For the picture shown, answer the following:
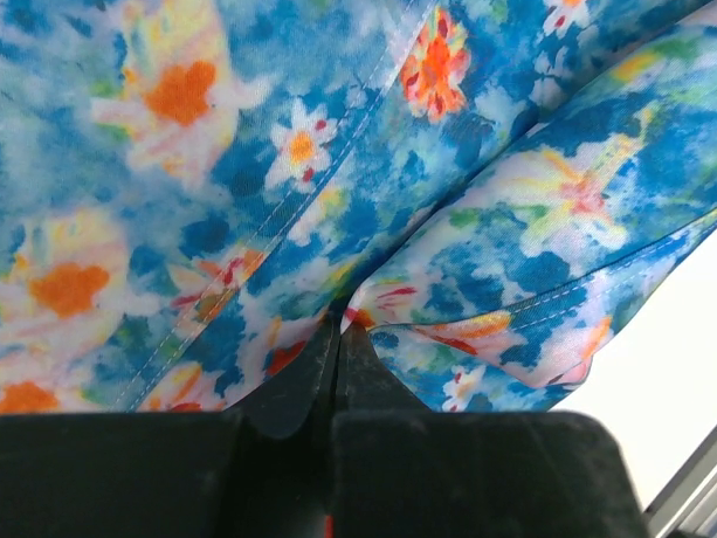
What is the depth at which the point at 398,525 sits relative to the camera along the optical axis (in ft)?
0.094

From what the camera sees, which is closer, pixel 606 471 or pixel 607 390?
pixel 606 471

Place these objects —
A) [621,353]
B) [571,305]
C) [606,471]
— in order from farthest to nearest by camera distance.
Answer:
[621,353]
[571,305]
[606,471]

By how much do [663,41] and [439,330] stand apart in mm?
97

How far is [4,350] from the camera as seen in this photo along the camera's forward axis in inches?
4.41

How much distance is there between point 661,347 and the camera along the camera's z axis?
0.726 ft

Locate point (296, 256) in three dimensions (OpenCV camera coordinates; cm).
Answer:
(-1.6, -0.3, 12.2)

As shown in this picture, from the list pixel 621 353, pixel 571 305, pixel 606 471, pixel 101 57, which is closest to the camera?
pixel 606 471

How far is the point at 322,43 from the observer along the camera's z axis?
0.330ft

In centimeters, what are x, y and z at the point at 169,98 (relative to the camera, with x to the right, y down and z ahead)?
(-4.0, -3.6, 9.6)

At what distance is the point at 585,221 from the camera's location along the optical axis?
117 mm

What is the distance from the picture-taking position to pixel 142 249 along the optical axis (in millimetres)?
110

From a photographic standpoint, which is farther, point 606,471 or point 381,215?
point 381,215

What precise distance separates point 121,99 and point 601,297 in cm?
12.3

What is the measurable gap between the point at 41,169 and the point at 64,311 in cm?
3.6

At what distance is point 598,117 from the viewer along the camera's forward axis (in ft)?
0.390

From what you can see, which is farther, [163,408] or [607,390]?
[607,390]

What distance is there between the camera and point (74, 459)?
0.031 metres

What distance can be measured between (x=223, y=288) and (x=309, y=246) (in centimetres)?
2.5

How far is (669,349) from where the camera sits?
0.224 meters

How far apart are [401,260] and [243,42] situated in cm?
6.5

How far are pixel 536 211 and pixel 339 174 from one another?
0.051 metres

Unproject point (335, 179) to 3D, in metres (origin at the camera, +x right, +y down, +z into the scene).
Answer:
(-0.006, -0.022, 0.114)
